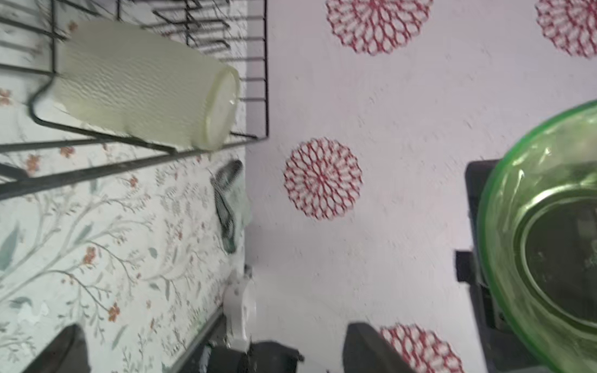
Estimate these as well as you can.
From this vantage point, how far off is the pale yellow-green tumbler at (x=143, y=88)? No need to be exact. Don't use digits. -> Twenty-two centimetres
I need to know which is nearer the camera, the surface at (x=127, y=35) or the surface at (x=93, y=340). -> The surface at (x=127, y=35)
Can you tell me which is farther away, the surface at (x=422, y=303) or the surface at (x=94, y=114)? -> The surface at (x=422, y=303)
